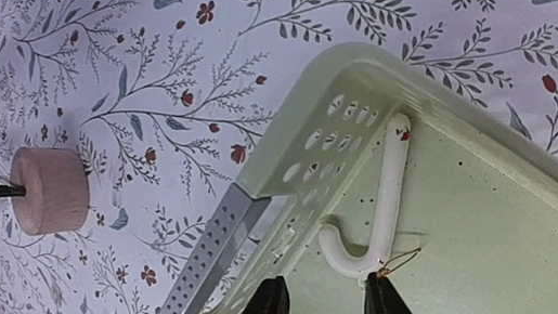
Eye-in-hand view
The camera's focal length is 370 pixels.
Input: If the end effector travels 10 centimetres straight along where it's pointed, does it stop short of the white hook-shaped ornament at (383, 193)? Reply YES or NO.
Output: NO
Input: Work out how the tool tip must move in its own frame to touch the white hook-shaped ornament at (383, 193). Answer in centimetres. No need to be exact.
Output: It's 3 centimetres to the right, 3 centimetres down and 8 centimetres forward.
